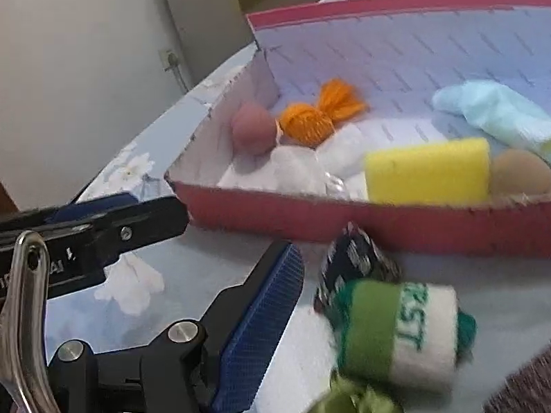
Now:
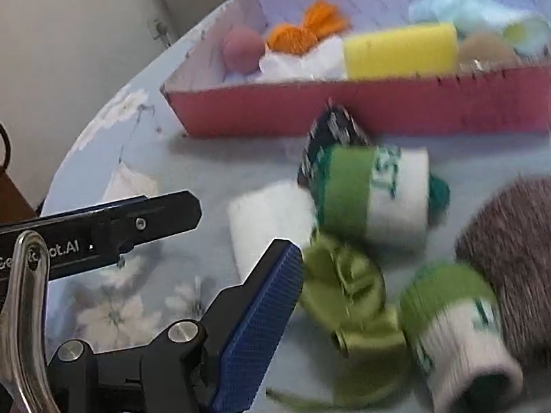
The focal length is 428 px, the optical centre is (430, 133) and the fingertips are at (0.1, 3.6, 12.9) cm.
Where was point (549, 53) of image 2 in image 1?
out of view
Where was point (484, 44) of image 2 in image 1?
[518, 161]
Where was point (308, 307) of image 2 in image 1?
out of view
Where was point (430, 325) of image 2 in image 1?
out of view
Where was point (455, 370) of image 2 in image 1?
out of view
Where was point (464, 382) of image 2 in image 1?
out of view
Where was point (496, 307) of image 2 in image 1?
out of view
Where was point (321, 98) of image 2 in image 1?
[340, 218]
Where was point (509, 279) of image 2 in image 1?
out of view
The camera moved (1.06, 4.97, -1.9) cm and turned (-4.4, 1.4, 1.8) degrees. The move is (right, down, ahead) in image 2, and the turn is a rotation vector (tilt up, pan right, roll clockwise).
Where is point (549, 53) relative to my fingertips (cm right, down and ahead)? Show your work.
Same point in image 1: out of view, so can't triangulate
Depth by eye ≈ 22.0 cm
Right of the camera ≈ 6.3 cm
Down from the camera ≈ -4.2 cm
From the fingertips = (right, down, depth) − fingertips = (6.3, -4.2, 22.0) − (0.1, 3.6, 12.9) = (6.2, -7.8, 9.1) cm
Between the fingers? no
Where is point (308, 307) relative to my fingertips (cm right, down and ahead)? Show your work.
Same point in image 1: out of view, so can't triangulate
Depth by eye ≈ 15.0 cm
Right of the camera ≈ -4.7 cm
Down from the camera ≈ 6.7 cm
From the fingertips = (right, down, depth) − fingertips = (-4.7, 6.7, 15.0) − (0.1, 3.6, 12.9) = (-4.8, 3.1, 2.1) cm
Between the fingers? no
